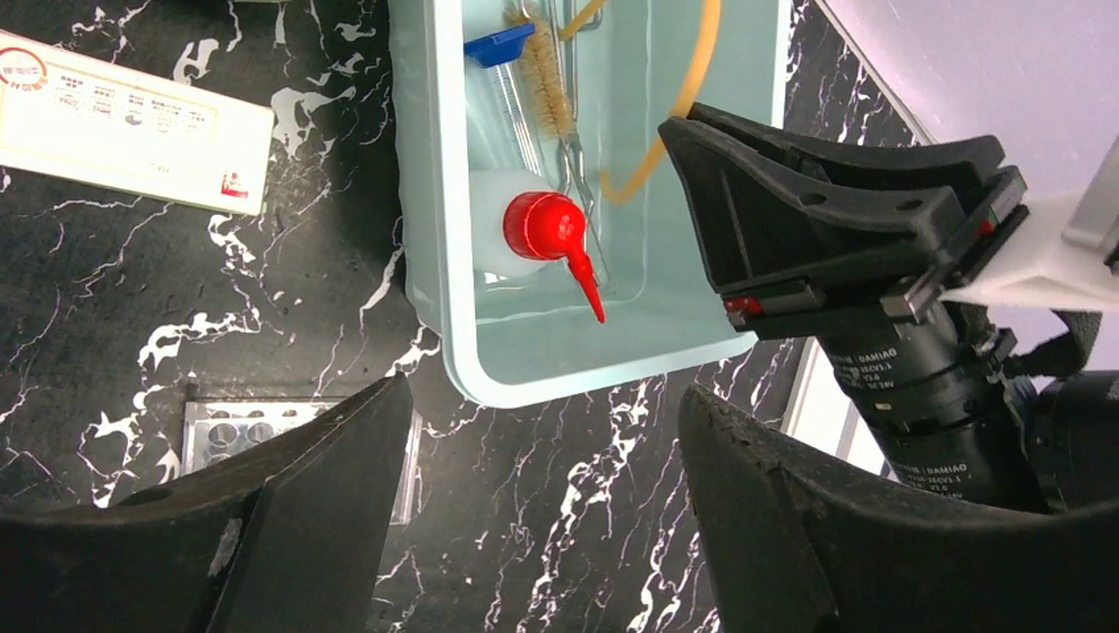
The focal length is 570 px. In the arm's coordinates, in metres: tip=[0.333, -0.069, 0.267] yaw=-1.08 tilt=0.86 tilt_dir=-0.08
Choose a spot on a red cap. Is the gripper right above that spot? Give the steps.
Red cap: at (545, 223)
Spot straight below the gripper: (331, 286)
Offset right in the image ≈ 0.068 m
Offset up in the image ≈ 0.041 m
Image right, in the arm's axes = (cos(yaw), sin(yaw)) = (cos(-1.08), sin(-1.08)) = (0.471, -0.882)
Image up, in the arm's axes = (-sin(yaw), cos(yaw)) = (0.882, 0.471)
Move = offset right × image right + offset up × image up = 0.068 × (0.471, -0.882) + 0.041 × (0.882, 0.471) = (0.068, -0.041) m
New position = tip + move = (0.333, -0.069) + (0.068, -0.041) = (0.401, -0.110) m
Length of the move = √(0.068² + (-0.041)²) = 0.079 m
Lined up (within 0.02 m)? 0.079 ≥ 0.02, so no
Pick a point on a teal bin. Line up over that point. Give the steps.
Teal bin: at (529, 352)
Spot straight below the gripper: (331, 286)
Offset right in the image ≈ 0.081 m
Offset up in the image ≈ -0.031 m
Image right, in the arm's axes = (cos(yaw), sin(yaw)) = (cos(-1.08), sin(-1.08)) = (0.471, -0.882)
Image up, in the arm's axes = (-sin(yaw), cos(yaw)) = (0.882, 0.471)
Move = offset right × image right + offset up × image up = 0.081 × (0.471, -0.882) + (-0.031) × (0.882, 0.471) = (0.011, -0.086) m
New position = tip + move = (0.333, -0.069) + (0.011, -0.086) = (0.344, -0.155) m
Length of the move = √(0.011² + (-0.086)²) = 0.087 m
Lined up to begin with (within 0.02 m)? 0.087 ≥ 0.02, so no
